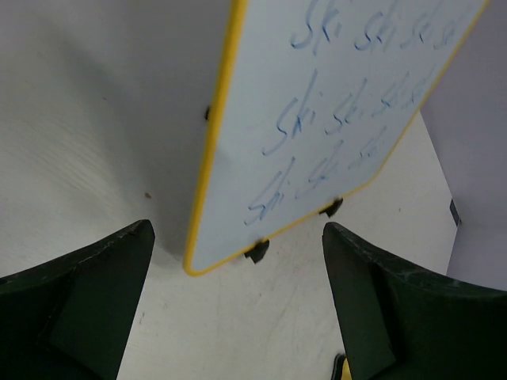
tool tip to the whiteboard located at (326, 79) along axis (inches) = 4.7
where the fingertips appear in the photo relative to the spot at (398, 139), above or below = below
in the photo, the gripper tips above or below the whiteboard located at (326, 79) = below
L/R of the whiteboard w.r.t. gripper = right
